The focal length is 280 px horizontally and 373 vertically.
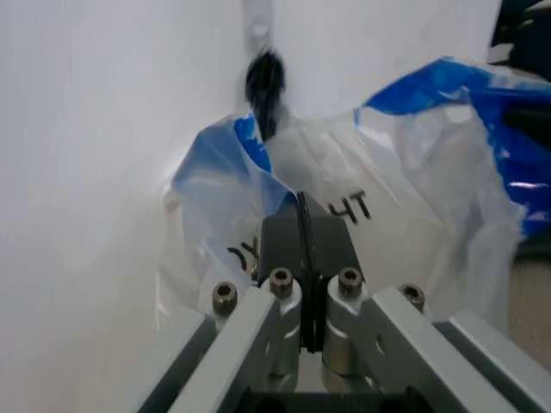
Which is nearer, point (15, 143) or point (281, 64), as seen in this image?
point (15, 143)

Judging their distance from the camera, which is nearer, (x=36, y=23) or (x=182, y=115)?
(x=36, y=23)

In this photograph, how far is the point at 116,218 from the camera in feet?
1.15

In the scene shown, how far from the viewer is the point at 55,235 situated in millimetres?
329

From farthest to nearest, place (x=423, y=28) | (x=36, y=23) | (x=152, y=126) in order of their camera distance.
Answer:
1. (x=423, y=28)
2. (x=152, y=126)
3. (x=36, y=23)

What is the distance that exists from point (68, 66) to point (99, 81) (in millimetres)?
28

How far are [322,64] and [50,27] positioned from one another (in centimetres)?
32.2

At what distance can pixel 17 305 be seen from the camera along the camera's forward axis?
33.6cm

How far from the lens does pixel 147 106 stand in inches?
12.88

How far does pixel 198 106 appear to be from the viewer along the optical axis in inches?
13.83

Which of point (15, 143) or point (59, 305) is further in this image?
point (59, 305)

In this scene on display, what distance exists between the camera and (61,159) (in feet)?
1.01

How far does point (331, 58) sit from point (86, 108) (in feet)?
1.05

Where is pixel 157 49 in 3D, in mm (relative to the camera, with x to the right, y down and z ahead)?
(-131, -134, 313)

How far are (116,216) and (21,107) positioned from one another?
12.5 cm

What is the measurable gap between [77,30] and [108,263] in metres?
0.21

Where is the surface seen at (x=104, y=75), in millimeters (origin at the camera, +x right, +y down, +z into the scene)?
(-183, -108, 300)

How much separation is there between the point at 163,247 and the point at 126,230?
50mm

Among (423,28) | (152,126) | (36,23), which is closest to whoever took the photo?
(36,23)

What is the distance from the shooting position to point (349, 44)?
417 millimetres

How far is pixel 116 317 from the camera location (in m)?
0.40

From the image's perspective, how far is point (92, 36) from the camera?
0.936 feet

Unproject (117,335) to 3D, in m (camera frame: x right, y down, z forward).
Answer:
(-0.228, 0.140, 0.405)
